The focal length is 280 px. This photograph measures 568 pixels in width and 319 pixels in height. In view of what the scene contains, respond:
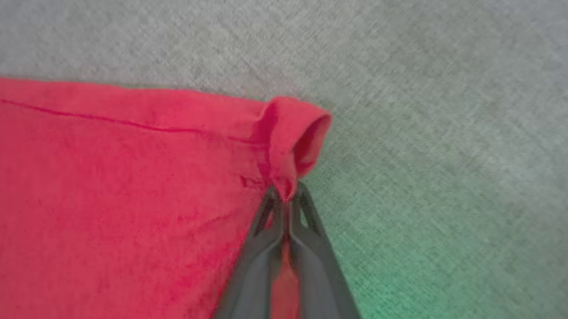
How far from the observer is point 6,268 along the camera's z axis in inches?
4.72

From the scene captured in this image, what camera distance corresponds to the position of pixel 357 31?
0.419 ft

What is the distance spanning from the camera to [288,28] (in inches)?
5.03

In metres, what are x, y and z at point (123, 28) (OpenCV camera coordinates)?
(-0.077, -0.063, 0.129)

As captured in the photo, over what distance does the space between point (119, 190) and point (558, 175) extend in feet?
0.638

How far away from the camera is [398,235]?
12.8 centimetres

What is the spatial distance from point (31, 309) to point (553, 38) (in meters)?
0.266

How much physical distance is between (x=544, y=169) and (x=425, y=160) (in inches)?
2.13

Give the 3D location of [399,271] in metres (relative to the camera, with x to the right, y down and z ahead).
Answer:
(0.051, 0.050, 0.129)

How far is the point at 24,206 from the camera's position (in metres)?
0.120

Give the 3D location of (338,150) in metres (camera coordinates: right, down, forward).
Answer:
(0.025, -0.004, 0.128)

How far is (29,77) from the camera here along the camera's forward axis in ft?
0.433

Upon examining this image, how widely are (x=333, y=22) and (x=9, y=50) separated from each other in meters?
0.161

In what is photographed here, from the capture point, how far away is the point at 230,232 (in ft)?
0.385

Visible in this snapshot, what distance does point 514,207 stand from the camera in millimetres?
126

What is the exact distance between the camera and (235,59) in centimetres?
12.8

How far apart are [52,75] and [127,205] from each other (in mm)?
77

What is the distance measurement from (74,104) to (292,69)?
9.8 centimetres
